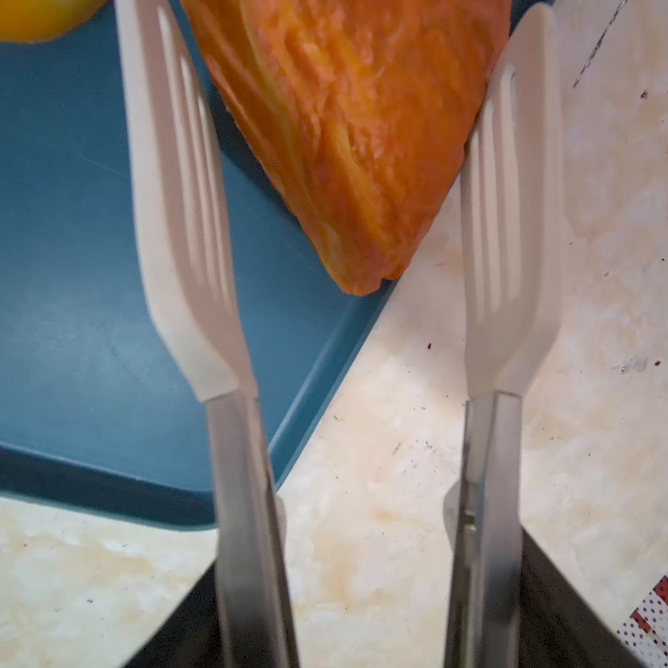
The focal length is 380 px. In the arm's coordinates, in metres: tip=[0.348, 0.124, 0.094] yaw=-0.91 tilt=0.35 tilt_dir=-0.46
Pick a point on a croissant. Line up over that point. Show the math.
Croissant: at (351, 84)
Where the gripper would land: (318, 403)
Gap right in the image ≈ 0.006 m
Gap up in the image ≈ 0.102 m
Image right, in the arm's axes = (cos(yaw), sin(yaw)) = (cos(-0.91), sin(-0.91)) = (0.614, -0.790)
Image up, in the arm's axes = (-sin(yaw), cos(yaw)) = (0.790, 0.614)
Move = gap right × image right + gap up × image up = 0.006 × (0.614, -0.790) + 0.102 × (0.790, 0.614) = (0.084, 0.058) m
New position = tip + move = (0.348, 0.124) + (0.084, 0.058) = (0.432, 0.182) m
Length of the move = √(0.084² + 0.058²) = 0.102 m
Already lined up (within 0.02 m)? 0.102 ≥ 0.02, so no
